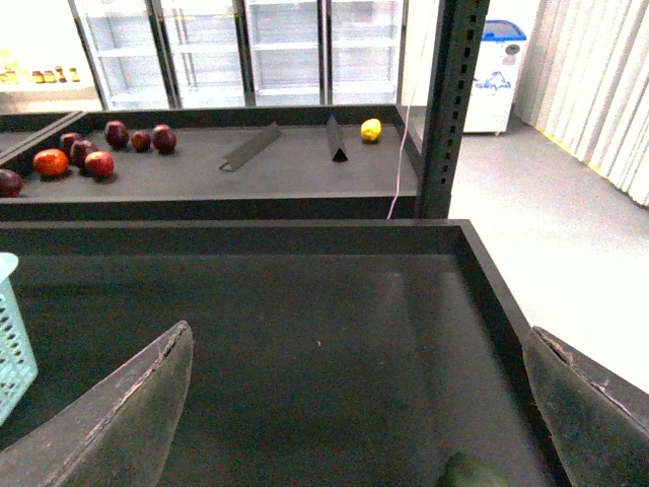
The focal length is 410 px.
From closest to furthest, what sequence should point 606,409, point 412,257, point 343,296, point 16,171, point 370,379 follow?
point 606,409 → point 370,379 → point 343,296 → point 412,257 → point 16,171

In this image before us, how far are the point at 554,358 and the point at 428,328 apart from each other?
588mm

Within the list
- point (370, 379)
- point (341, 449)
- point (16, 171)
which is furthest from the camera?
point (16, 171)

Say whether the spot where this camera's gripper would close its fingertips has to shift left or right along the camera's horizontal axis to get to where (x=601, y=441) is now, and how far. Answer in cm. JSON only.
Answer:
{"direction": "right", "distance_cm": 4.4}

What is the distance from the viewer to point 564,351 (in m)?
0.09

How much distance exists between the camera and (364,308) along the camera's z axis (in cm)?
69.5

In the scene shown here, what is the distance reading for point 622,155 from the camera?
2.50 m

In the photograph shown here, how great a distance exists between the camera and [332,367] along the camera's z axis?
59.1 cm

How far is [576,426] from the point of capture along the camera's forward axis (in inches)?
3.21

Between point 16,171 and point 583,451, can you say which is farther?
point 16,171

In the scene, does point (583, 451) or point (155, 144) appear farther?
point (155, 144)

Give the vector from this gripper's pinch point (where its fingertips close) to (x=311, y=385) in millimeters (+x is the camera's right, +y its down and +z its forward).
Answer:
(-26, 170, 465)

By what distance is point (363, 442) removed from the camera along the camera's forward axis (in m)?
0.49

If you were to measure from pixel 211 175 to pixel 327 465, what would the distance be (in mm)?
901

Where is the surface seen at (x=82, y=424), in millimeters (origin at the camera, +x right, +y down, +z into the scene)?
(-40, 29, 65)

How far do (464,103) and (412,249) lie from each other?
287mm

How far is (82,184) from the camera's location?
1131 mm

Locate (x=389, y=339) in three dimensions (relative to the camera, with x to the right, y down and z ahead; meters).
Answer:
(0.102, 0.144, 0.636)

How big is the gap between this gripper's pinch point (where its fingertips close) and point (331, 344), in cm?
54.2

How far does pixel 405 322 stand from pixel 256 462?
1.034 feet

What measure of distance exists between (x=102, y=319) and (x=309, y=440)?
41.3 cm

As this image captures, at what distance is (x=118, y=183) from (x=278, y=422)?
2.950ft

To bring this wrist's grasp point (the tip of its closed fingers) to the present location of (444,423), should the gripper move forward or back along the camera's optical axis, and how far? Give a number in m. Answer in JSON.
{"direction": "forward", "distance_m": 0.414}

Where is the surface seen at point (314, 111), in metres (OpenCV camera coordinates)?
(-0.037, -0.507, 1.492)

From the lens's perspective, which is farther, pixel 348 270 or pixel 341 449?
pixel 348 270

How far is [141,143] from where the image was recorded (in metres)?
1.33

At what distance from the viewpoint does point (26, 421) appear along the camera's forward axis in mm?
509
